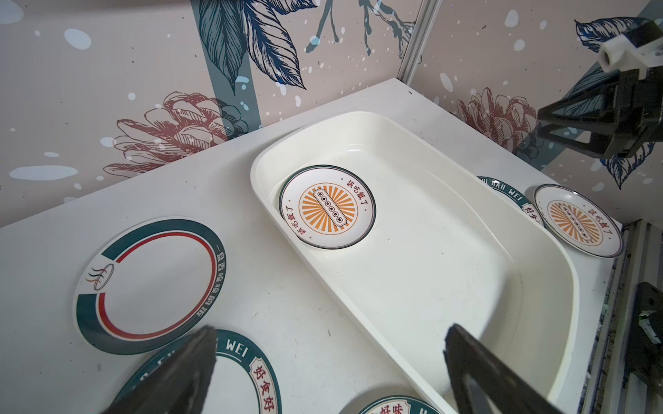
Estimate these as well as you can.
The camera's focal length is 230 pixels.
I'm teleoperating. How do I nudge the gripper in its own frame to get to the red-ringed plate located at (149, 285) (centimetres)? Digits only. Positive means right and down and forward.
-25.0, 15.5, 18.4
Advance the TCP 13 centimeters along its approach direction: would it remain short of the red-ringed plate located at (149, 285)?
yes
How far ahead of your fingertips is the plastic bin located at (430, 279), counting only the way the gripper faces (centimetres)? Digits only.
23.0
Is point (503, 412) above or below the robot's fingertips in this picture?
below
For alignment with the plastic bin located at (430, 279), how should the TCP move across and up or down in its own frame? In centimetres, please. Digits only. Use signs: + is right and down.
17.2, 19.6
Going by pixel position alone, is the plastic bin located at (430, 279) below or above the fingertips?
above
